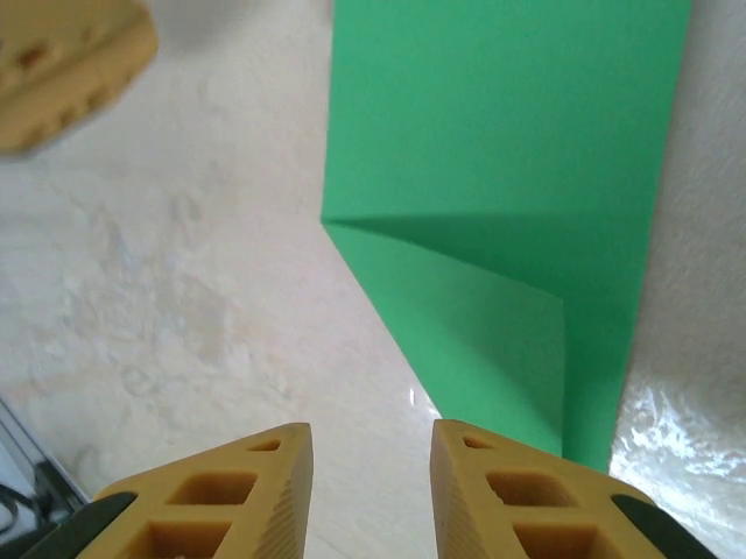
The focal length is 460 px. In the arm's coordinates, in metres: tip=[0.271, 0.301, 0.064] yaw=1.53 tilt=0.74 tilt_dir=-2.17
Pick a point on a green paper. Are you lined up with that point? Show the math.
Green paper: at (513, 175)
Where the gripper would land if lowered vertically: (484, 378)
Offset right in the image ~ 0.008 m
Offset up in the image ~ 0.058 m
Image right, in the arm's axes = (cos(yaw), sin(yaw)) = (cos(1.53), sin(1.53)) = (0.041, 0.999)
Image up, in the arm's axes = (-sin(yaw), cos(yaw)) = (-0.999, 0.041)
Move = offset right * image right + offset up * image up = 0.008 * (0.041, 0.999) + 0.058 * (-0.999, 0.041) = (-0.058, 0.010) m
New position = tip + move = (0.271, 0.301) + (-0.058, 0.010) = (0.213, 0.311) m
Length of the move = sqrt((-0.058)**2 + 0.010**2) = 0.059 m
Lined up (within 0.02 m)? 0.059 >= 0.02, so no
